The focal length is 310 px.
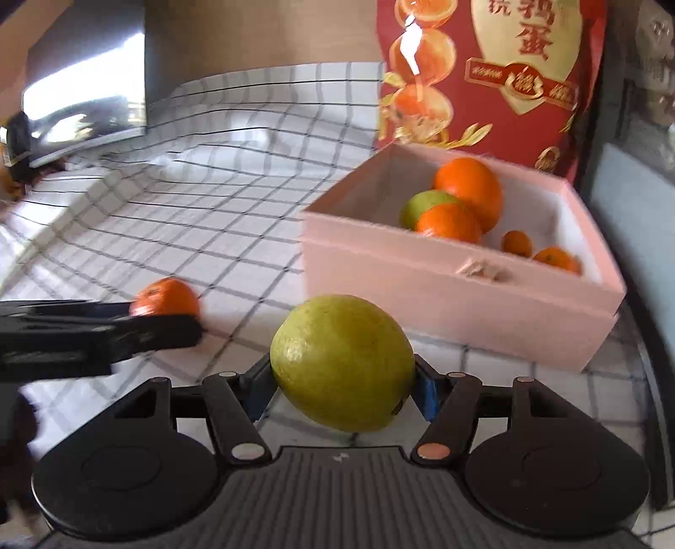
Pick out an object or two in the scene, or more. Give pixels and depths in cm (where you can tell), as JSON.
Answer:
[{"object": "dark screen", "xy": [84, 93]}, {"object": "green lemon", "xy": [340, 363], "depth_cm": 9.7}, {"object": "pink box", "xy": [441, 304], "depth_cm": 18.6}]

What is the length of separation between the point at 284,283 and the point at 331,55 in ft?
1.235

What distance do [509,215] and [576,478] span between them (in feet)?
1.068

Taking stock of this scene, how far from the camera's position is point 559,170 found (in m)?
0.271

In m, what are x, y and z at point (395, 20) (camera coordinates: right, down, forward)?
(0.063, -0.311, 0.272)

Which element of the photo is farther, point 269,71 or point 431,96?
point 269,71

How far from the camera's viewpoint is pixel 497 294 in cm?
16.5

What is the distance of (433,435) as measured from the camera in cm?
6.2

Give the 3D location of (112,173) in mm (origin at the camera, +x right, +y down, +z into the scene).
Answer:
(-375, -179, 391)

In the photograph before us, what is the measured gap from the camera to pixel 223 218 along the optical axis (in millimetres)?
325

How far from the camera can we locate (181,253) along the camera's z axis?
0.273 metres

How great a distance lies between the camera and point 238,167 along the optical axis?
1.426ft

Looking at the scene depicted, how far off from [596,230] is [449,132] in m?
0.194

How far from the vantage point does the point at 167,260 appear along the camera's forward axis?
0.865 ft

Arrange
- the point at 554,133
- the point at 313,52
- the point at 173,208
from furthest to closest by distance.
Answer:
1. the point at 313,52
2. the point at 173,208
3. the point at 554,133

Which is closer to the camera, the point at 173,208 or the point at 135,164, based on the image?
the point at 173,208

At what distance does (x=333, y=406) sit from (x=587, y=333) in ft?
0.540

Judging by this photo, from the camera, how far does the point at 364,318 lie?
105mm
